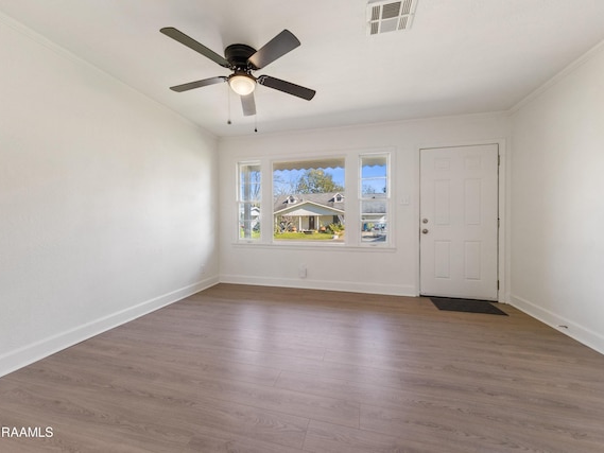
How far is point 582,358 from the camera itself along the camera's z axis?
6.72 feet

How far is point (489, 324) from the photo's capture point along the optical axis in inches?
107

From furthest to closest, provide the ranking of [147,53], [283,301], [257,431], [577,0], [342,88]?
[283,301], [342,88], [147,53], [577,0], [257,431]

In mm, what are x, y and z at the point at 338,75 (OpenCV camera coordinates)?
(367, -1538, 2540)

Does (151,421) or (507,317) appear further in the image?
(507,317)

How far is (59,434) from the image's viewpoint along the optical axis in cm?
128

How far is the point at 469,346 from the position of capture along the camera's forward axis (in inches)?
87.5

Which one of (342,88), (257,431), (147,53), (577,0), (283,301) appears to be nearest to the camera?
(257,431)

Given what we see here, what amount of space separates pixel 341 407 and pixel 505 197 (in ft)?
11.5

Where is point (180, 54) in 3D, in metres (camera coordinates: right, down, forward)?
(-1.07, -1.52, 2.18)

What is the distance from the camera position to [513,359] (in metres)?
2.02

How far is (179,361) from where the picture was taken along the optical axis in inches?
77.2

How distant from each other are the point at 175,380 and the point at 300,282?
257 centimetres

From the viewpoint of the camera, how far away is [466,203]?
140 inches

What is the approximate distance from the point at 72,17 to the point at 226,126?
85.1 inches

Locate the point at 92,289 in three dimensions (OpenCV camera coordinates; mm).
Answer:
(-2049, 612, 2405)

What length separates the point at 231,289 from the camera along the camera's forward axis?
407cm

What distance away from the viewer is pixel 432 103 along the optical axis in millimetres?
3160

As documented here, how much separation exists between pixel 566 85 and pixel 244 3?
10.2 feet

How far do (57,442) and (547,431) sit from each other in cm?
252

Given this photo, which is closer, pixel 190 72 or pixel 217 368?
pixel 217 368

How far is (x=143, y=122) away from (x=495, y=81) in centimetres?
395

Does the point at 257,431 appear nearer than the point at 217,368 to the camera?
Yes
